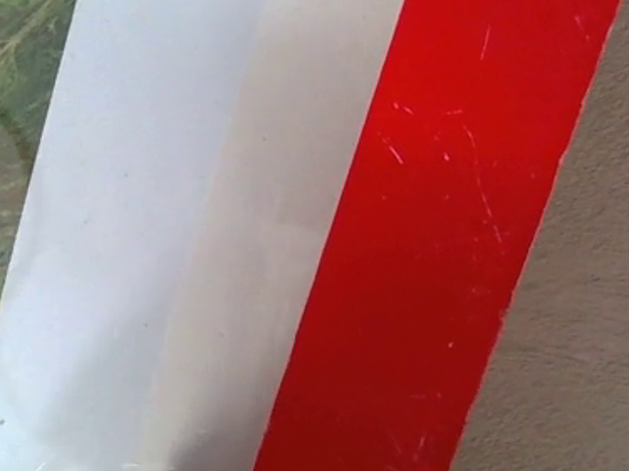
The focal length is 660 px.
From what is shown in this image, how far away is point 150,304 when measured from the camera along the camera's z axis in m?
0.100

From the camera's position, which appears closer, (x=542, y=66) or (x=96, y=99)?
(x=542, y=66)

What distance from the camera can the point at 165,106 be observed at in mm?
99

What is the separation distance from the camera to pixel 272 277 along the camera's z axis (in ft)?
0.319

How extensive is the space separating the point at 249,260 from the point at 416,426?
0.115ft

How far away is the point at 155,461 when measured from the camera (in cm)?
9.9

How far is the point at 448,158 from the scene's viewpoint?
8.0 cm

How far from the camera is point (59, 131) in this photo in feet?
0.333

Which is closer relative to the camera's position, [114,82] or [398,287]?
[398,287]

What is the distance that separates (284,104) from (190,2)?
21 mm

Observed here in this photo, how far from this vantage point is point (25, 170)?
10.2cm

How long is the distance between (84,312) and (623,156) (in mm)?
82

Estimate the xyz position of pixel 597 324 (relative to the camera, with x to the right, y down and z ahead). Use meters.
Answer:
(0.040, 0.013, 0.093)

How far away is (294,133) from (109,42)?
31 mm

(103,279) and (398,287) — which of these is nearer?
(398,287)

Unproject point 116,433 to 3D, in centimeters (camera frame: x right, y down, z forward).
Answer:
(-3.1, 3.1, 10.0)

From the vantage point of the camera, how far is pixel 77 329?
101mm

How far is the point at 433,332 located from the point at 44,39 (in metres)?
0.073

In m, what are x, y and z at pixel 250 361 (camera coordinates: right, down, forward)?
(-0.010, 0.019, 0.097)

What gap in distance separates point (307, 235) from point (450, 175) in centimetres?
2.5

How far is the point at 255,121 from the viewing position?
9.8cm
